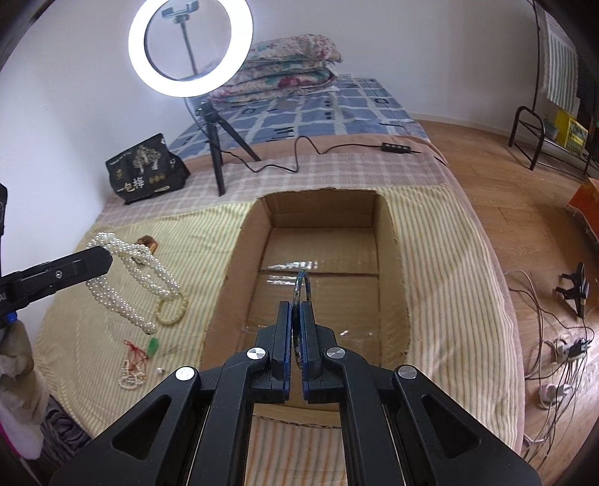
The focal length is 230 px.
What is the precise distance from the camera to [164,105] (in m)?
0.79

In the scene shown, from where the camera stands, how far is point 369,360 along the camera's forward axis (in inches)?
8.08

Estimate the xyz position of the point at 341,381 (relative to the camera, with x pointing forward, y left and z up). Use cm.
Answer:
(6.8, -1.6, -4.5)

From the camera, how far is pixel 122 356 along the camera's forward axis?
0.824 feet

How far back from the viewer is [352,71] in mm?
1150

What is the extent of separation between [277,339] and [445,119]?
6.214 feet

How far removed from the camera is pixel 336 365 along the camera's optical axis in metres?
0.07

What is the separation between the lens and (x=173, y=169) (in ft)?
1.56

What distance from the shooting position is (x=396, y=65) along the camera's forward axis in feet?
3.43

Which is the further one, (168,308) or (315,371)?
(168,308)

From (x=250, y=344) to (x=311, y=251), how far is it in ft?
0.47

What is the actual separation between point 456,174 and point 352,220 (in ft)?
3.15

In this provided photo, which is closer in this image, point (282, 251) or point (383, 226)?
point (383, 226)

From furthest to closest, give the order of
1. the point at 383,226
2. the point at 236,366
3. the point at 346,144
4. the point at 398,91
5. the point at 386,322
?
1. the point at 398,91
2. the point at 346,144
3. the point at 383,226
4. the point at 386,322
5. the point at 236,366

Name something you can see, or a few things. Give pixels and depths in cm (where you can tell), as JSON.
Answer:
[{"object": "red cord", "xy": [134, 351]}, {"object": "black tripod", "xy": [188, 48]}, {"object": "black printed bag", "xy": [145, 169], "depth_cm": 47.2}, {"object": "thin dark ring-shaped bangle", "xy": [300, 279]}, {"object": "open brown cardboard box", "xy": [389, 239], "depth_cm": 24.3}]

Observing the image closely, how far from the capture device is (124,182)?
484mm

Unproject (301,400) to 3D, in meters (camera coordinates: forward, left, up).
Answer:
(0.191, -0.006, -0.150)

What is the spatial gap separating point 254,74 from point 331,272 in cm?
108.5
